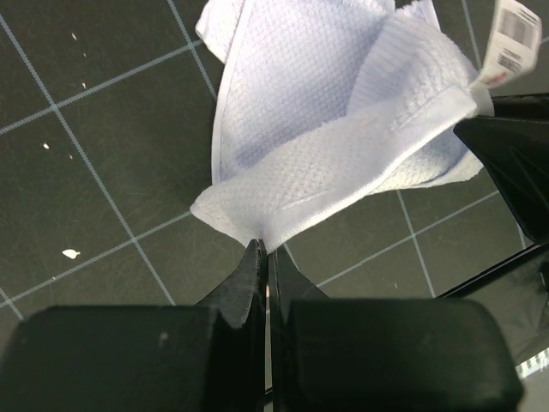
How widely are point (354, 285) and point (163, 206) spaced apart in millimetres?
179

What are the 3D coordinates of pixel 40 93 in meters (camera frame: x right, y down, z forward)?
(-0.161, -0.078, 0.229)

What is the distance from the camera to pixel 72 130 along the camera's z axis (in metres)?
0.237

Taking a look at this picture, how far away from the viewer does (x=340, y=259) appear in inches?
11.66

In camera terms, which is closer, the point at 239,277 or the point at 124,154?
the point at 239,277

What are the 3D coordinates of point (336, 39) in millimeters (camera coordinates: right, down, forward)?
(45, -125, 248)

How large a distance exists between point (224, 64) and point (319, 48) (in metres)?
0.071

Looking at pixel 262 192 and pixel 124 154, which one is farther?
pixel 124 154

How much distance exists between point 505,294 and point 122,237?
36.4 cm

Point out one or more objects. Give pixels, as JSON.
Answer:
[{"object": "towel", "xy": [326, 129]}]

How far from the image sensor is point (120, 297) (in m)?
0.268

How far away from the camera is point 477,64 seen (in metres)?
0.281

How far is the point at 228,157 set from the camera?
0.833 feet

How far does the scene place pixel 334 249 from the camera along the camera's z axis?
0.293 meters

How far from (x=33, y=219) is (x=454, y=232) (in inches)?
13.79

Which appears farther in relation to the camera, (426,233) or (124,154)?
(426,233)

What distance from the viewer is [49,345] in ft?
0.103

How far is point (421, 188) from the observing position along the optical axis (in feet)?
0.971
